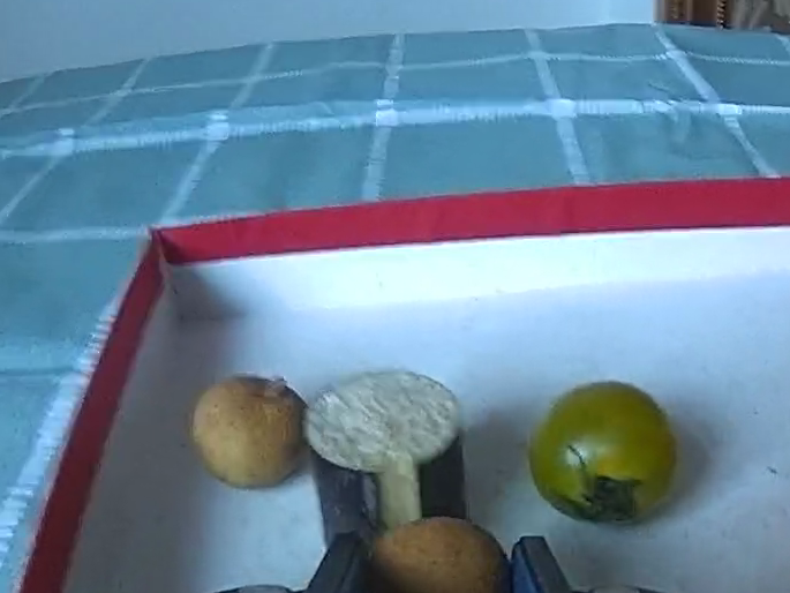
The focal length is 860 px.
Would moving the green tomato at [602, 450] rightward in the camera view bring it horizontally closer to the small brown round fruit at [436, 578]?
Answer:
no
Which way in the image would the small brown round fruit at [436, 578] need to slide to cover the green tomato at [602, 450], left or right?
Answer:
right
